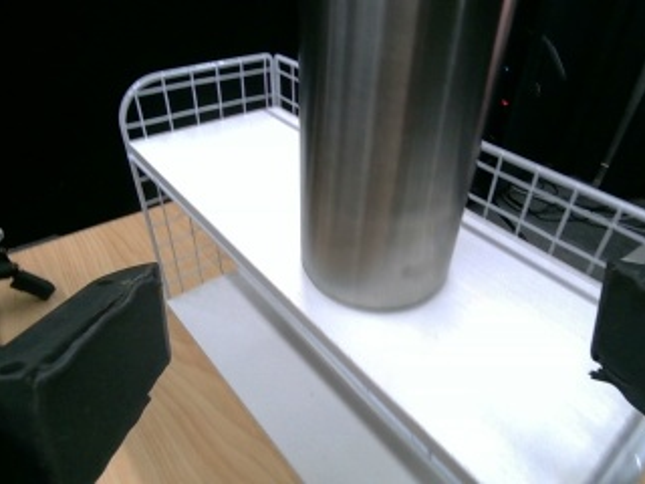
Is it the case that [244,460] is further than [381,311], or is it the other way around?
[244,460]

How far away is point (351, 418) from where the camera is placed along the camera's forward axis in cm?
38.0

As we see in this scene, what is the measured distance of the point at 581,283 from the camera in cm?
24.6

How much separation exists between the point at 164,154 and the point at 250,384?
0.216 metres

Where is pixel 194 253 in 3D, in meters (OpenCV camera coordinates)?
(-0.164, 0.014, 0.572)

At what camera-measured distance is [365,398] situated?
39.3cm

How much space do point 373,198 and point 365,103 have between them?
4.1 cm

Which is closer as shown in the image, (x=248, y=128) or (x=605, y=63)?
(x=248, y=128)

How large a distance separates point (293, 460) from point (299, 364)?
93 millimetres

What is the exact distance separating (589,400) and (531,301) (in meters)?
0.060

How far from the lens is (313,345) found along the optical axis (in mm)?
440

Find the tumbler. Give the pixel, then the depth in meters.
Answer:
(390, 152), 0.174 meters

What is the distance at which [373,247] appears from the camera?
0.200 meters

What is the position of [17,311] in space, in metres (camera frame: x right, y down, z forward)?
(-0.331, 0.076, 0.488)

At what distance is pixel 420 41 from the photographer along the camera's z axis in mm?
149

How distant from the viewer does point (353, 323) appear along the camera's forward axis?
220mm

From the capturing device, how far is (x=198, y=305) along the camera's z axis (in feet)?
1.584

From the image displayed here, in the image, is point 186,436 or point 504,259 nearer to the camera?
point 504,259
